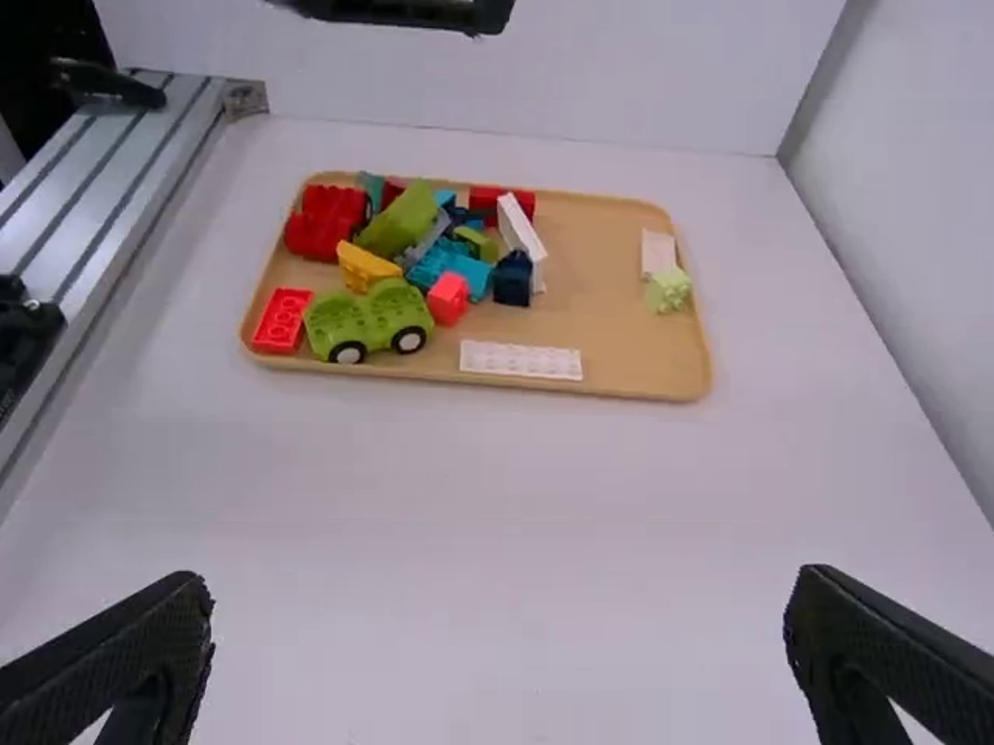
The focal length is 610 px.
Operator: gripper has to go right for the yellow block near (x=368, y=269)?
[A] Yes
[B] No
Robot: [B]
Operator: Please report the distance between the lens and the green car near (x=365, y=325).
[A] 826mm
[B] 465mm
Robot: [B]
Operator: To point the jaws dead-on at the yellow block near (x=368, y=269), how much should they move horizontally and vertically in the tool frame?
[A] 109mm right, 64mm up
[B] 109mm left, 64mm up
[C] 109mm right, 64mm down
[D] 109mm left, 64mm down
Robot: [D]
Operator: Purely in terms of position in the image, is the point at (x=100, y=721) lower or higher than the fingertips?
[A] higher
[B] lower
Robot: [B]
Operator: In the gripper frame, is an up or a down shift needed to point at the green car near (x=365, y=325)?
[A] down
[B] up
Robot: [A]
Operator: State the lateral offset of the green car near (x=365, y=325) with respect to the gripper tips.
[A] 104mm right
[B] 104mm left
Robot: [B]
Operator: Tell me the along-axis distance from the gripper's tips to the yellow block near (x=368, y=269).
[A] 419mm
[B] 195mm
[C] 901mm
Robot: [A]
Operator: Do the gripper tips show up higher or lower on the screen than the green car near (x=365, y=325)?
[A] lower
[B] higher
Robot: [A]
